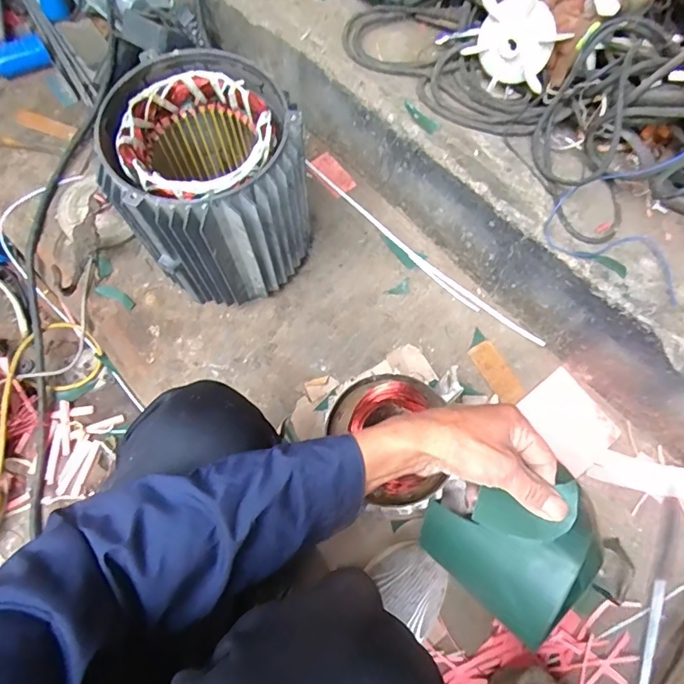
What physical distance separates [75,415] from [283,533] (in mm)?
713

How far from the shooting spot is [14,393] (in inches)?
33.26

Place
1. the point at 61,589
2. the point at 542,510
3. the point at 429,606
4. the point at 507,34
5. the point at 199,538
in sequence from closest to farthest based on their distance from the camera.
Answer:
1. the point at 61,589
2. the point at 199,538
3. the point at 542,510
4. the point at 429,606
5. the point at 507,34

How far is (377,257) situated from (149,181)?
0.389m

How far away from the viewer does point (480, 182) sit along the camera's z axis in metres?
0.656

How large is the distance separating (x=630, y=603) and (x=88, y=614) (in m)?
0.664

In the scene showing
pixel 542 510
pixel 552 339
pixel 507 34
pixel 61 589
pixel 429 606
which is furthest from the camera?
pixel 552 339

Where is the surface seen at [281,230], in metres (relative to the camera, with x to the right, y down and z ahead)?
(-0.083, -0.152, 0.640)

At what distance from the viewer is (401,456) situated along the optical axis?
0.351m

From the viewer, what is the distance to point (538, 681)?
21.42 inches

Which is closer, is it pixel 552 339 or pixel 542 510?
pixel 542 510

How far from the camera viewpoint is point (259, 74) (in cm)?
59.5

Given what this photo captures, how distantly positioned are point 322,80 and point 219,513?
0.699m

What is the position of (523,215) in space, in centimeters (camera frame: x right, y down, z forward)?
(24.7, -17.2, 64.0)

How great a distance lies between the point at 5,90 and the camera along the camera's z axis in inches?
36.60

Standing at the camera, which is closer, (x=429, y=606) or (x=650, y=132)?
(x=429, y=606)

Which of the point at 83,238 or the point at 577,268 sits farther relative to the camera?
the point at 83,238

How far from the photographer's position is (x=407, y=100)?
2.305 ft

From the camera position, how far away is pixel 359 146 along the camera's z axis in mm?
799

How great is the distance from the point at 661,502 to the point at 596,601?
0.177 metres

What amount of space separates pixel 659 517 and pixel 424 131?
2.133ft

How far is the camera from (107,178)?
21.31 inches

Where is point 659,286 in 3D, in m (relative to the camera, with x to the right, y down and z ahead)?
(0.409, -0.072, 0.604)
